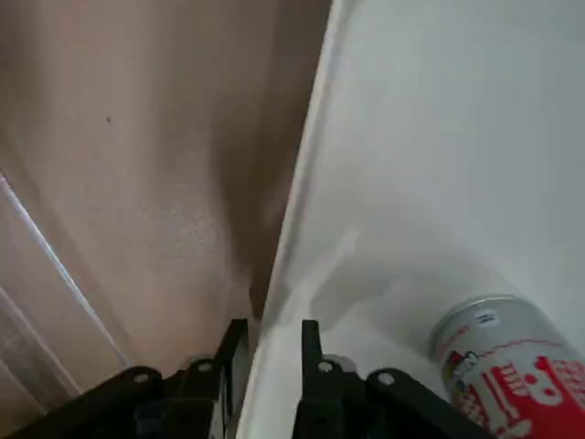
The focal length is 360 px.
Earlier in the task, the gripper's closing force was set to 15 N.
distance from camera to point (83,78) (mm)? Number only. -> 133
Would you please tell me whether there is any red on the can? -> Yes, part of the can is red.
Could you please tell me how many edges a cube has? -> A cube has twelve edges.
From the camera, how far is the spot at (499,365) (mm)? Number only. -> 117
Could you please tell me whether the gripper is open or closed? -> It is open.
Point (537,286) — depth (mm)? Number only. -> 148
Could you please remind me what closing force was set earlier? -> 15 N
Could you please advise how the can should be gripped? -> Hold it around its sides with gentle, even pressure so that it doesn't dent or slip.
If I'm looking through this camera, how far away is point (310,156) (mm)? Number only. -> 137
